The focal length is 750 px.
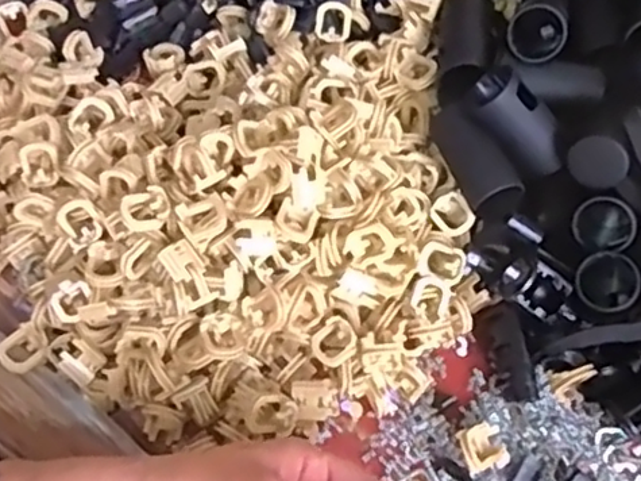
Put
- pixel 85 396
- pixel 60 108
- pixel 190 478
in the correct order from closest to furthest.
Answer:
pixel 190 478, pixel 85 396, pixel 60 108

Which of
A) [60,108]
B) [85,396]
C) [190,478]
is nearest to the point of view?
[190,478]

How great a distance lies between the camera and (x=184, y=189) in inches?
16.17

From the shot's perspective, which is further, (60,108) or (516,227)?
(60,108)

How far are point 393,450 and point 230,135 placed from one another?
0.20m

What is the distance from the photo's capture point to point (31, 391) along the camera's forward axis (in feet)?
1.32

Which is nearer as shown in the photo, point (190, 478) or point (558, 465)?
point (190, 478)

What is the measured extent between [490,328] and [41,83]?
30.4cm

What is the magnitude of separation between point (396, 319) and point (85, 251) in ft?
0.58

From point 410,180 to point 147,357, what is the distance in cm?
17.7

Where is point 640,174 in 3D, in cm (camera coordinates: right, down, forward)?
(16.7, -3.4, 39.6)

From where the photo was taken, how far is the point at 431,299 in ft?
1.40

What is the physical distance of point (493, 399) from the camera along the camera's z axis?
0.42 metres

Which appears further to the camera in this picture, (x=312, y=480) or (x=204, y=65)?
(x=204, y=65)

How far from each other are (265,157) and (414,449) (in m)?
0.18

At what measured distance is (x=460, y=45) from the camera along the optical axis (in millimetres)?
430

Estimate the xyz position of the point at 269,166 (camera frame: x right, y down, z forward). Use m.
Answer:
(-0.028, -0.041, 0.414)

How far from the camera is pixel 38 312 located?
16.18 inches

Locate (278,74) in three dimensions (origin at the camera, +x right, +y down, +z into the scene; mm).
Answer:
(-25, -101, 457)

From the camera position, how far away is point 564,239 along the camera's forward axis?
16.51 inches

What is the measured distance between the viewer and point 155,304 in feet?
1.33

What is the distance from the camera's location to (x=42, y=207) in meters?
0.43
